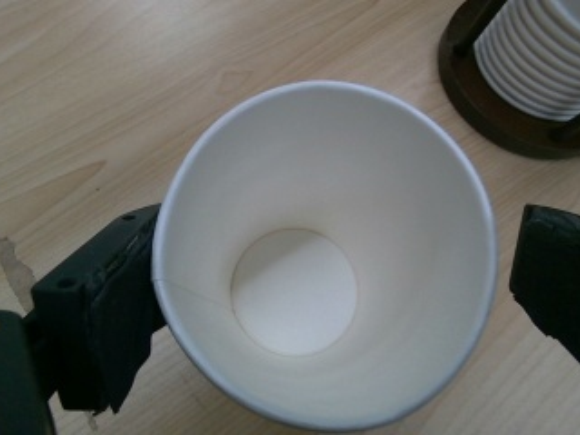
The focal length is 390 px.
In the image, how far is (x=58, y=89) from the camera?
7.59 inches

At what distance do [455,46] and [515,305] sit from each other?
133 mm

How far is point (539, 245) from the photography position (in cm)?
8.1

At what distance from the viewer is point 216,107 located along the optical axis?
0.196 metres

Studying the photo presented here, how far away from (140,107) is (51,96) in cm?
4.2

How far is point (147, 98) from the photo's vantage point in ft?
0.638

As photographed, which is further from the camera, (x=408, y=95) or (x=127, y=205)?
(x=408, y=95)

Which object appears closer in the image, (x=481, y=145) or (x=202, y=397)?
(x=202, y=397)

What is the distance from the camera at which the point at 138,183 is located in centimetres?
18.0

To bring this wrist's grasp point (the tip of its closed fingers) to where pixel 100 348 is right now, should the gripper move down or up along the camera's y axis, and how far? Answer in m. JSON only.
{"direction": "down", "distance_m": 0.020}

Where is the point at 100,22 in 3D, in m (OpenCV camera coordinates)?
(-0.099, -0.102, 0.208)

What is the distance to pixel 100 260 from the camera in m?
0.070

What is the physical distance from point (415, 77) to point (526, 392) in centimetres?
16.2

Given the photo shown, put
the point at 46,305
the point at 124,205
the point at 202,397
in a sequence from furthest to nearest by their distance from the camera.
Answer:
1. the point at 124,205
2. the point at 202,397
3. the point at 46,305

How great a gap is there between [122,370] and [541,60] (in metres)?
0.195

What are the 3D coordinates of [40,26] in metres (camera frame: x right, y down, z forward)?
(-0.127, -0.098, 0.204)

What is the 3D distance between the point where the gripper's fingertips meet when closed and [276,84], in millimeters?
118

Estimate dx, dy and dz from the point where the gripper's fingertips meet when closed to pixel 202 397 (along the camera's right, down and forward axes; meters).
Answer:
(-0.048, 0.068, 0.042)

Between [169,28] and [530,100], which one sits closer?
[530,100]

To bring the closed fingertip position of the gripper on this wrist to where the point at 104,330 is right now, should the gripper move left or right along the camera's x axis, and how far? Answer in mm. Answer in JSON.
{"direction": "left", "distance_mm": 45}

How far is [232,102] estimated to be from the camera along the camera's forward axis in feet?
0.647

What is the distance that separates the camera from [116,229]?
3.23 inches

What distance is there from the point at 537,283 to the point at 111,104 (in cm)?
19.0

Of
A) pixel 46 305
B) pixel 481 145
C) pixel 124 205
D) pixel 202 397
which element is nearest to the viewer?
pixel 46 305

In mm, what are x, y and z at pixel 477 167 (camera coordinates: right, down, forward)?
(95, -25, 195)

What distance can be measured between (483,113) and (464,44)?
0.122 ft

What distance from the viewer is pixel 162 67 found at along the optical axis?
0.201 metres
